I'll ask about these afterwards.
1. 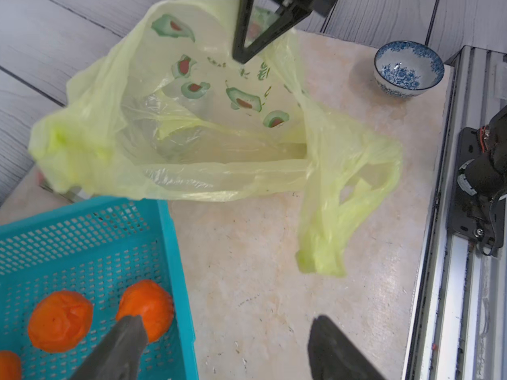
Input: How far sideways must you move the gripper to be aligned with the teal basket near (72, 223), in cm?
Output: 20.6 centimeters left
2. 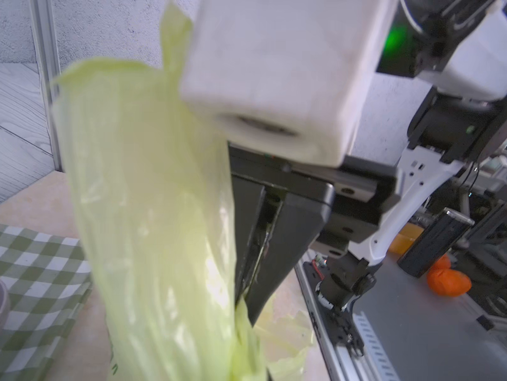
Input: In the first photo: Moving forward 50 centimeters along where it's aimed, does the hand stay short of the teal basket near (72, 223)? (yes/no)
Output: no
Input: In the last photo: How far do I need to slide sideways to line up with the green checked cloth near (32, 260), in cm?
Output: 32.2 centimeters left
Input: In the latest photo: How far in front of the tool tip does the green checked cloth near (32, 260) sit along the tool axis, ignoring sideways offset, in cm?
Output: 21.8 centimeters
